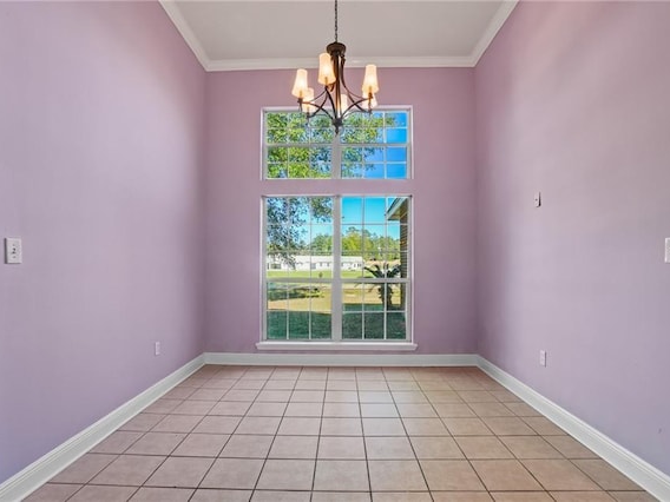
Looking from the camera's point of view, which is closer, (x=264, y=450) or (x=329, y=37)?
(x=264, y=450)

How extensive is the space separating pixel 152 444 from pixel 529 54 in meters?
3.80

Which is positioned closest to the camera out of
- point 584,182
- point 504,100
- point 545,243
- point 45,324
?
point 45,324

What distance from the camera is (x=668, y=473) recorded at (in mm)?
1753

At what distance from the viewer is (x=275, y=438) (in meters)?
2.37

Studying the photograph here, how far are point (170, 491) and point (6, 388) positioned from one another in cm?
88

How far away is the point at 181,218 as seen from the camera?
11.5 feet

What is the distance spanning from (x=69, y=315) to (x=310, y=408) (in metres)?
1.71

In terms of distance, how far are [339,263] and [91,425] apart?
103 inches

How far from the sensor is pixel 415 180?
13.5 ft

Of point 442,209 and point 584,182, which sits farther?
point 442,209

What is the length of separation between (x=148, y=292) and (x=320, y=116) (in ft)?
8.51

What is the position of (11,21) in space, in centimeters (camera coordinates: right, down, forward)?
(-148, -105, 175)

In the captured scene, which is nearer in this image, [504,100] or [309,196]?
[504,100]

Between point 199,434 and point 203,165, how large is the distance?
269cm

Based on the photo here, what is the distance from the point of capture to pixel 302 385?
11.2 ft

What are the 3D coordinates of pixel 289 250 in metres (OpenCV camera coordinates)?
(-0.51, -0.01, 4.25)

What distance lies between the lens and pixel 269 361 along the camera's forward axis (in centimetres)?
409

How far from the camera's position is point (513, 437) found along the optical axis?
7.88ft

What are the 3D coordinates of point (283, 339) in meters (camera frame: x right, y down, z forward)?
(-0.56, 0.98, 4.20)

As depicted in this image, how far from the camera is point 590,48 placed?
2.26m

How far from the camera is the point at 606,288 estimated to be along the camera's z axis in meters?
2.14

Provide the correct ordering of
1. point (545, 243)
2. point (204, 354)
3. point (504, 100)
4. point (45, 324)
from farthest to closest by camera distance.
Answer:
point (204, 354), point (504, 100), point (545, 243), point (45, 324)
